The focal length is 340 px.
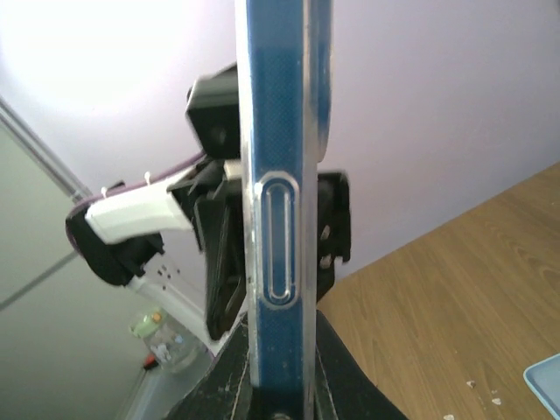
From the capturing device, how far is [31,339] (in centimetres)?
100.2

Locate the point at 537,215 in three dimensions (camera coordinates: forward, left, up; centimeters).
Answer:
(58.8, -44.5, -0.8)

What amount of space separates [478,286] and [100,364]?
1048 mm

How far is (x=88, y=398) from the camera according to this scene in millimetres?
1082

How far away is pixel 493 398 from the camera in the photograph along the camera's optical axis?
403mm

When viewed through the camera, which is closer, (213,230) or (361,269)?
(213,230)

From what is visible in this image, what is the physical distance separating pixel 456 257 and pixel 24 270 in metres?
1.059

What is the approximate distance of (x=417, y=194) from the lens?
76.0cm

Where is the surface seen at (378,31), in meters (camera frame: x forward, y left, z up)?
(0.641, -0.183, 0.340)

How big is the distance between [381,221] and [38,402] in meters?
1.226

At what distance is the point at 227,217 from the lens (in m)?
0.190

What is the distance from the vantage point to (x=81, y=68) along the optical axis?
685 millimetres

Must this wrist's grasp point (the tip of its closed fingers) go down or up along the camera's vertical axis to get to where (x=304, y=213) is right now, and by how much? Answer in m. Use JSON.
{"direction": "up", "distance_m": 0.033}

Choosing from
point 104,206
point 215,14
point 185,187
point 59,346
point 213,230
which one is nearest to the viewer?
point 213,230

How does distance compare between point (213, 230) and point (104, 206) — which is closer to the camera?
point (213, 230)

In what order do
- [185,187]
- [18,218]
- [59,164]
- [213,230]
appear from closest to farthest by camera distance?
[213,230], [185,187], [59,164], [18,218]

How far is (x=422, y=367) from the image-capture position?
49.0cm

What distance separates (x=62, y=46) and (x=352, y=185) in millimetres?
655

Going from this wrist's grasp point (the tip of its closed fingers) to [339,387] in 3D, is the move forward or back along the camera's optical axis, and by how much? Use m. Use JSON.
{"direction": "back", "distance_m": 0.040}

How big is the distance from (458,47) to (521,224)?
35.1 centimetres

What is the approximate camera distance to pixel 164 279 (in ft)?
1.657

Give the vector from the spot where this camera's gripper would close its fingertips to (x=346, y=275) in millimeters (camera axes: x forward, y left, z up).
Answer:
(740, -159, -123)

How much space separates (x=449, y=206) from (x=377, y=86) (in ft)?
1.033

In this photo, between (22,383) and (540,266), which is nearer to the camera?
(540,266)

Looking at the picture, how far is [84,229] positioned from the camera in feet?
1.446

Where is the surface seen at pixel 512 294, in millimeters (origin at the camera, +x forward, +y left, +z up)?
(497, -339, -122)

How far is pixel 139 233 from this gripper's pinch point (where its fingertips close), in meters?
0.376
